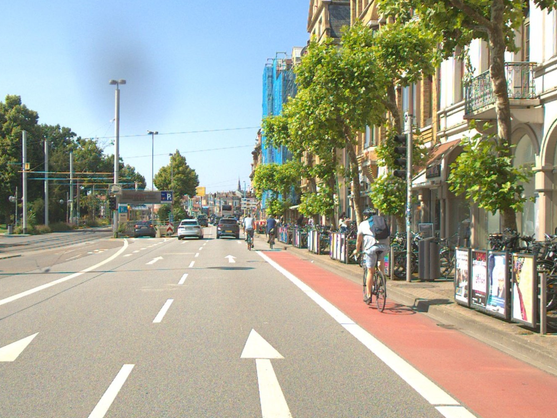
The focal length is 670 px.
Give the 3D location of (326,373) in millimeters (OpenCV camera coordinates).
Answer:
(474, 1565, 6737)

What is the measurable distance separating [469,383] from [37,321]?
6695mm

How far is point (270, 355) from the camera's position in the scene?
301 inches

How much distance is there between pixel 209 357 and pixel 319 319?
3.58 m

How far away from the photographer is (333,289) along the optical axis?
15.4 meters

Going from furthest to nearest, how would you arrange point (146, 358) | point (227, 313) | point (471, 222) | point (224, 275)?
1. point (471, 222)
2. point (224, 275)
3. point (227, 313)
4. point (146, 358)

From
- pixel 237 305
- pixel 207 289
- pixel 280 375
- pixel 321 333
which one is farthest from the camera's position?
pixel 207 289

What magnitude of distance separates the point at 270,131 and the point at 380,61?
18861 millimetres

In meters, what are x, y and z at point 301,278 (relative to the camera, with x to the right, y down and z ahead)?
(0.61, 1.78, 18.29)

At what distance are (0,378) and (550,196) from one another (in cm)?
1577

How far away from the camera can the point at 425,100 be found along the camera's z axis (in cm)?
2909

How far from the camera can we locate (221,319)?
408 inches

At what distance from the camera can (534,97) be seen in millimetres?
18734

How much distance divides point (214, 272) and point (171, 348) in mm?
11844

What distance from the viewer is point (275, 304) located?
12.4 meters

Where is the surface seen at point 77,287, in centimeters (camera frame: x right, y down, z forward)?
(-473, 176, 1569)

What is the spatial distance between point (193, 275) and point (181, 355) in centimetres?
1099

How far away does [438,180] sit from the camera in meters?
26.8

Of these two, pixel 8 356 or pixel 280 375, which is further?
pixel 8 356

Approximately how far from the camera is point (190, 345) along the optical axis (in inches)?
321

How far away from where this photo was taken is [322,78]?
65.0 feet

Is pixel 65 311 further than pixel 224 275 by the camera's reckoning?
No

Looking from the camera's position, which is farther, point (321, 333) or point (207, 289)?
point (207, 289)
